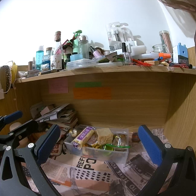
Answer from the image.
Query: Can you measure the tan square cake at (104, 135) to the purple-labelled roll at (83, 136)? Give it in centimetres. Leave out the unit.
Result: 8.3
Query: What's the grasp width for the tan square cake at (104, 135)? Give it in centimetres. Leave out the unit.
Result: 5.9
